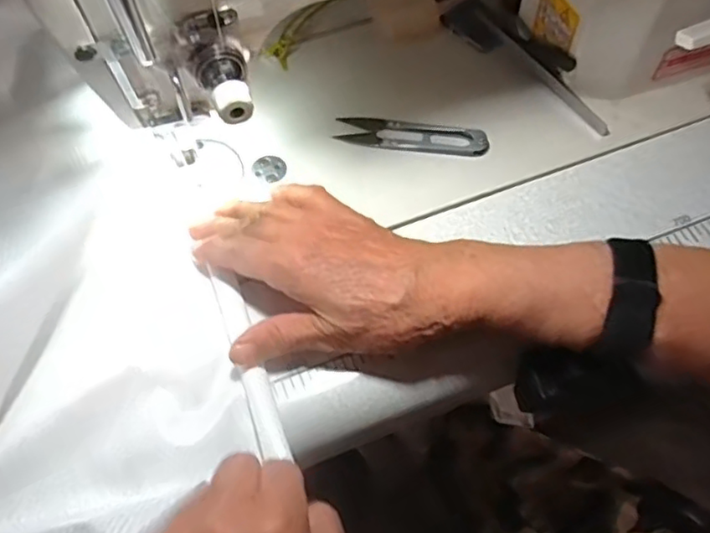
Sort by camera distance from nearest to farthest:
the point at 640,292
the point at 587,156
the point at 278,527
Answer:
the point at 278,527
the point at 640,292
the point at 587,156

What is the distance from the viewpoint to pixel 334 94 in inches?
17.23

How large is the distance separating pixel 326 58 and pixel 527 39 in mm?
143

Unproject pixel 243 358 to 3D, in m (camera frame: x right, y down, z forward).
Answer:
(-0.059, 0.048, 0.331)

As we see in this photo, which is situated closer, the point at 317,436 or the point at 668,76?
the point at 317,436

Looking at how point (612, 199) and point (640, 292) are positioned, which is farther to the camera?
point (612, 199)

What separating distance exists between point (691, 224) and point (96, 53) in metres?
0.34

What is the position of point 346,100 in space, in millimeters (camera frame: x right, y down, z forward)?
(-6, -115, 436)

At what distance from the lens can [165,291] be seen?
0.36 meters

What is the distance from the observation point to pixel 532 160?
1.353 feet

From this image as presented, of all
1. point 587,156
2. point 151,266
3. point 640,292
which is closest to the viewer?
point 640,292

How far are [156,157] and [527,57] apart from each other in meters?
0.26

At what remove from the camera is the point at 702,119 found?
0.41 metres

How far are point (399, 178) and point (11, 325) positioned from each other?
24.4 centimetres

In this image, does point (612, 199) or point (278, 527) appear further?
point (612, 199)

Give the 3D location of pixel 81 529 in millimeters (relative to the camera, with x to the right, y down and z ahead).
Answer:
(-115, 110, 267)

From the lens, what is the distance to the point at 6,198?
355 millimetres

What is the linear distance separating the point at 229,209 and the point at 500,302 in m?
0.17

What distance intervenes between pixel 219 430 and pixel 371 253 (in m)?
0.12

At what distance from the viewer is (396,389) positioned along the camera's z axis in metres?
0.35

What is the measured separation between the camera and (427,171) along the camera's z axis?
421mm

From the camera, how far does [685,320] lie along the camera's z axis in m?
0.30

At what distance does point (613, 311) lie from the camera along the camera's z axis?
11.75 inches
